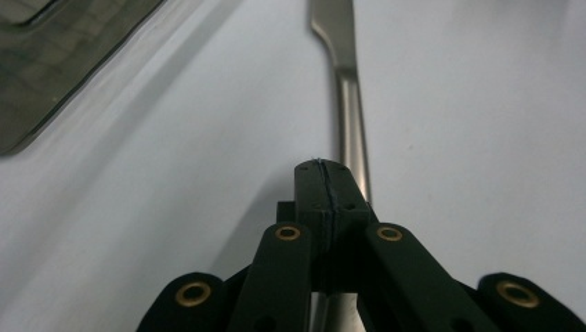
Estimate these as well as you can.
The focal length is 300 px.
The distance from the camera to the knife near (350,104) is 128 mm.
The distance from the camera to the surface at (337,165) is 98 mm.
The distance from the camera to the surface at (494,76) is 144 mm.
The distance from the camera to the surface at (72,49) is 108 mm.
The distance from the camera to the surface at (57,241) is 102 mm.
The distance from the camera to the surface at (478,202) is 121 mm.
